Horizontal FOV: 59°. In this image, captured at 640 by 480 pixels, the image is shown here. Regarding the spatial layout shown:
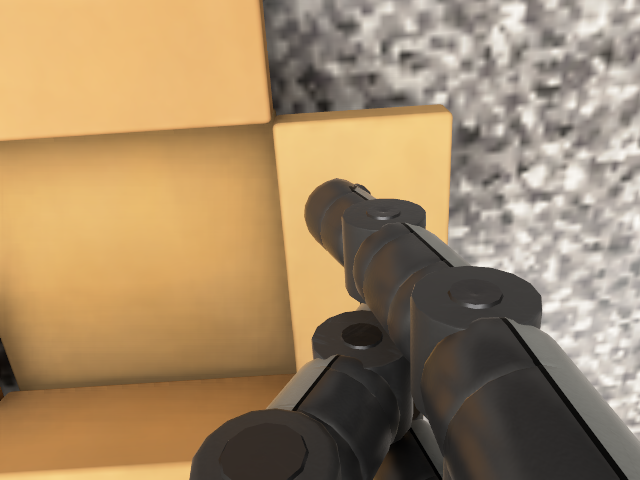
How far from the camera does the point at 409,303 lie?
8.3 centimetres

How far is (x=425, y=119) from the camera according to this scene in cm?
18.6

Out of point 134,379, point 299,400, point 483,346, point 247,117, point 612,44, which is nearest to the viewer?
point 483,346

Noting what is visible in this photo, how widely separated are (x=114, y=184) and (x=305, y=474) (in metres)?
0.168

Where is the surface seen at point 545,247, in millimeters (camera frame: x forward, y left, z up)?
(239, -95, -3)

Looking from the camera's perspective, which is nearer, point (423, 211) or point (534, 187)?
point (423, 211)

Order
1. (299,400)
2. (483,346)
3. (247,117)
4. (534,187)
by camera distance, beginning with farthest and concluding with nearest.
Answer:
(534,187) > (247,117) > (299,400) > (483,346)

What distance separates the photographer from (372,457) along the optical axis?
0.300 feet

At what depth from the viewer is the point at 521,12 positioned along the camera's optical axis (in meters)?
0.199

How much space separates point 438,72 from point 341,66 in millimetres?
36

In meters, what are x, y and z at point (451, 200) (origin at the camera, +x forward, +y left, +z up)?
(0.229, -0.053, 0.016)

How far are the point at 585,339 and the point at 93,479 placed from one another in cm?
21.4

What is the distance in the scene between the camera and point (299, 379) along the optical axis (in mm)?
99

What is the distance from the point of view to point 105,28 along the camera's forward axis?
0.171 meters

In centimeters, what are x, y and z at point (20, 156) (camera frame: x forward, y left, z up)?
(21.2, 11.2, 3.1)

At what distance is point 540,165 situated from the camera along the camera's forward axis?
22.3 centimetres

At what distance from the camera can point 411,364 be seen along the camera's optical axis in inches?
3.27

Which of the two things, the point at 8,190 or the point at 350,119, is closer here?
the point at 350,119

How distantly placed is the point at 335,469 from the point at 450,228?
0.550ft

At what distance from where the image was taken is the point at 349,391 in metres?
0.094

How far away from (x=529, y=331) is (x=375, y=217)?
42 millimetres

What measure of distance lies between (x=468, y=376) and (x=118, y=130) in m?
0.155

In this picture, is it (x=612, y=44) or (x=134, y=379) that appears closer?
(x=612, y=44)
